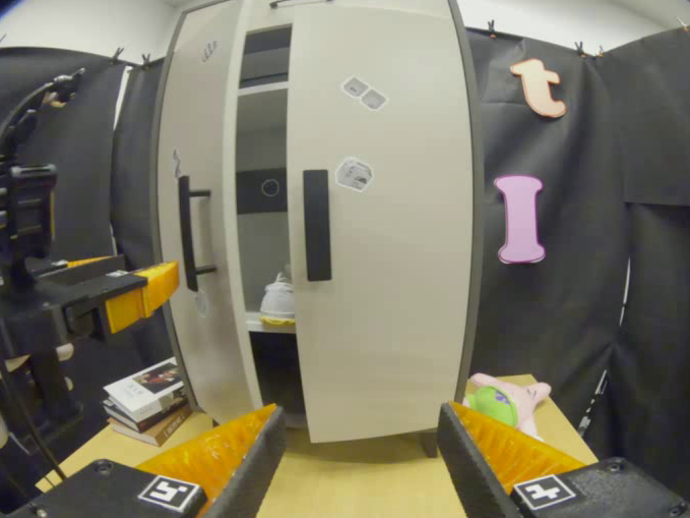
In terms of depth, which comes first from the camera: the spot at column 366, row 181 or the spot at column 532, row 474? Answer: the spot at column 532, row 474
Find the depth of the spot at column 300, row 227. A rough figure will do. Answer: roughly 43 cm
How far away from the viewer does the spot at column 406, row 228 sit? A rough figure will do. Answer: roughly 44 cm
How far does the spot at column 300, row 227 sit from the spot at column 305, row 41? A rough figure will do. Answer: roughly 33 cm
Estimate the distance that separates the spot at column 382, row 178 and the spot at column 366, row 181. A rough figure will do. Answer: roughly 2 cm
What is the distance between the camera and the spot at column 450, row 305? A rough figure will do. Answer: roughly 46 cm
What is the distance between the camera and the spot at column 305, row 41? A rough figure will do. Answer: roughly 39 cm
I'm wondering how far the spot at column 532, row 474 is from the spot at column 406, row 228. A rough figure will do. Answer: roughly 39 cm
